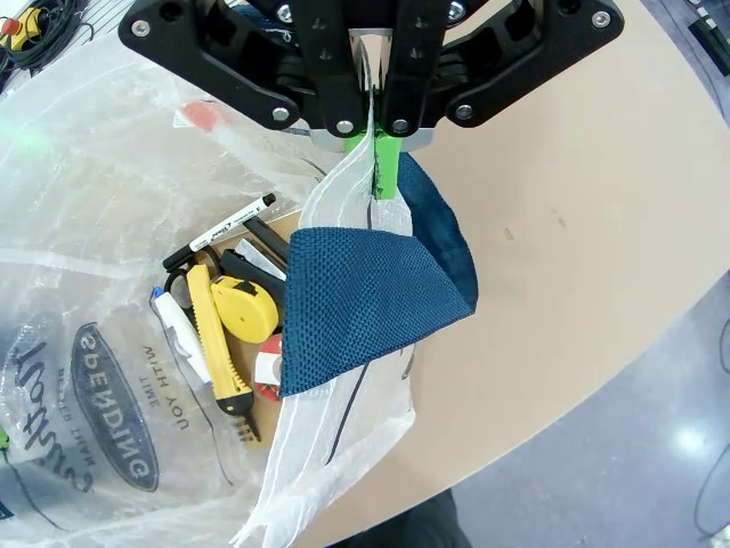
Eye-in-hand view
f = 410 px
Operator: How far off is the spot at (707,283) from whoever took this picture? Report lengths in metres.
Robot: Estimated at 0.373 metres.
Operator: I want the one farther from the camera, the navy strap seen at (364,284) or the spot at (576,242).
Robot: the spot at (576,242)
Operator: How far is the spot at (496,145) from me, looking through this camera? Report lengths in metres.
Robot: Approximately 0.395 metres.
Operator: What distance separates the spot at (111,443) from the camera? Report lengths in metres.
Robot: It's about 0.247 metres away.
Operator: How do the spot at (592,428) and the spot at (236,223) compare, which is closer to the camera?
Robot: the spot at (236,223)
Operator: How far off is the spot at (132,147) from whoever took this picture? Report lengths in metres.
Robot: The spot at (132,147) sits about 0.221 metres away.
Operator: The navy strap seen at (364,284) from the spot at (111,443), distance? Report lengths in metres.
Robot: Approximately 0.261 metres.
